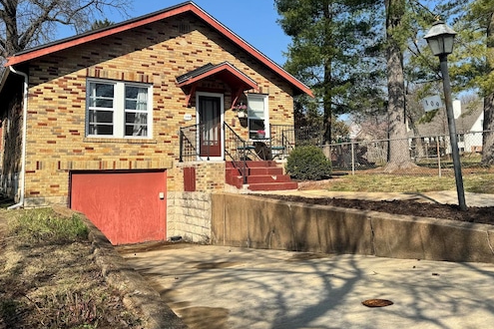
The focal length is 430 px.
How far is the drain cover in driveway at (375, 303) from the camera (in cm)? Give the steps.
Edge pixels: (362, 303), (393, 302)
Actual size ≈ 28.2 cm
Size in the image = √((393 − 362)² + (303 − 302)²) = 31 px
Distance from the camera = focal length × actual size / size in the image = 430 × 28.2 / 31 = 391.2 cm
